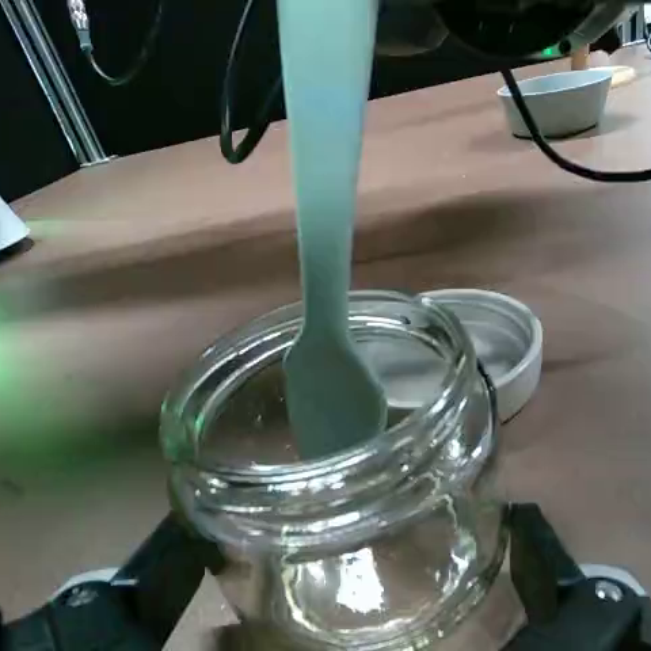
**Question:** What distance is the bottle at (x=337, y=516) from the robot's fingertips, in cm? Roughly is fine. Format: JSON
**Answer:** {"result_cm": 5}

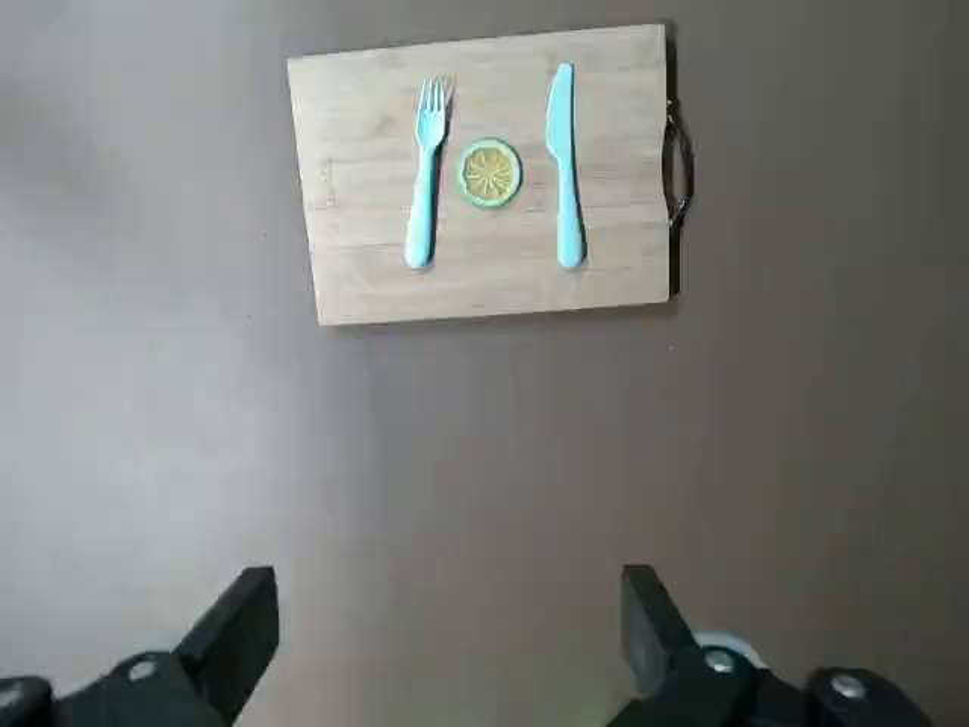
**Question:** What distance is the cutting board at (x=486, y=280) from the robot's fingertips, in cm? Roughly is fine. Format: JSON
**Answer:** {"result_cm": 42}

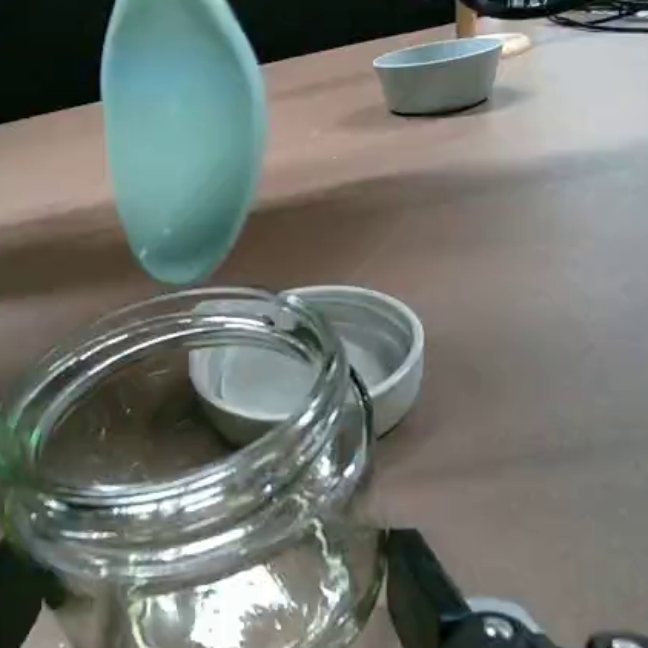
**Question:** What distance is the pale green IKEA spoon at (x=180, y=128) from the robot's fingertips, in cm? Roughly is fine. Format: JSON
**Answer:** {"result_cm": 14}

